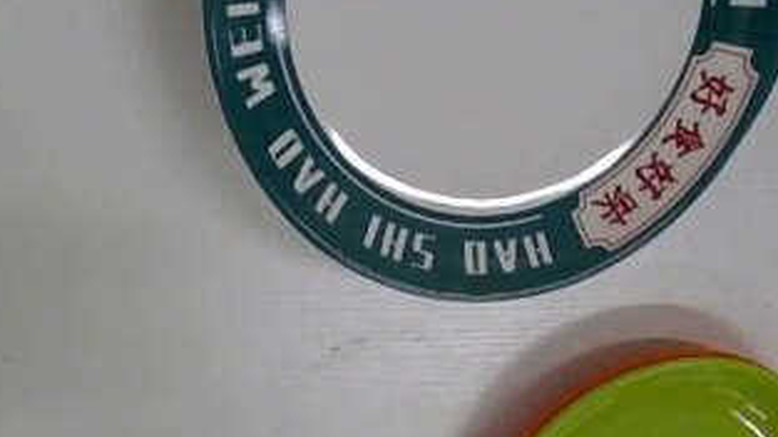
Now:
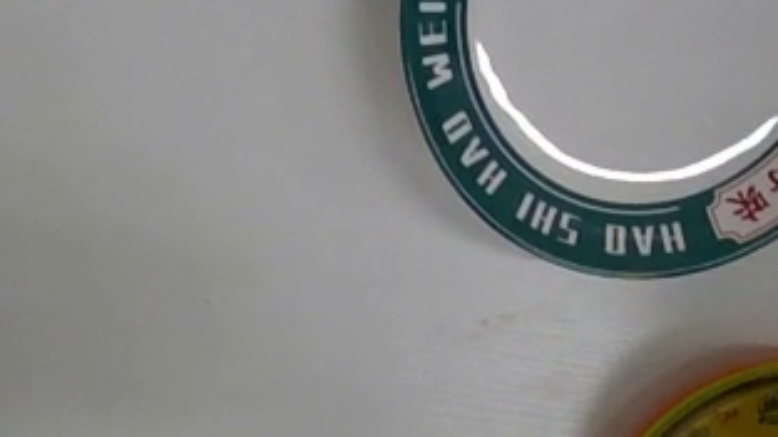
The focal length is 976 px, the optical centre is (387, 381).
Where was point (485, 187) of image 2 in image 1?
[325, 215]
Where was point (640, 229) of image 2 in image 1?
[501, 244]
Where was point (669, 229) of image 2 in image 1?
[533, 241]
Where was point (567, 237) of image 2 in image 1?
[422, 260]
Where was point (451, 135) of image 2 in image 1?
[278, 159]
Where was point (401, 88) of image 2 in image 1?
[214, 106]
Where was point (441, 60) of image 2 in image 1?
[259, 72]
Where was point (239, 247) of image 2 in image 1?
[40, 294]
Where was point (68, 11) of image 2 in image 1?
out of view
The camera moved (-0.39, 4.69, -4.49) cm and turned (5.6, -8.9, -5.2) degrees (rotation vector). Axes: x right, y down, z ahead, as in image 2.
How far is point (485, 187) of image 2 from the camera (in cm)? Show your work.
In image 1: (325, 215)
Lens distortion: small
With the camera's turn undone = (325, 215) rotated by (-5.6, 8.9, 5.2) degrees = (488, 314)
Parallax in y = 314 - 187 = 127 px
Pixels from centre = 314 - 381 = -67 px
Depth = (focal length * move down - pixels from centre * move ahead) / parallax = (976 * 4.69 - (-67) * (-4.49)) / 127 = (4577.44 - 300.83) / 127 = 4276.61 / 127 = 33.7 cm
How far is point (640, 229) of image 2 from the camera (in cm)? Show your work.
In image 1: (501, 244)
Lens distortion: small
With the camera's turn undone = (501, 244) rotated by (-5.6, 8.9, 5.2) degrees = (665, 356)
Parallax in y = 356 - 229 = 127 px
Pixels from centre = 356 - 381 = -25 px
Depth = (focal length * move down - pixels from centre * move ahead) / parallax = (976 * 4.69 - (-25) * (-4.49)) / 127 = (4577.44 - 112.25) / 127 = 4465.19 / 127 = 35.2 cm
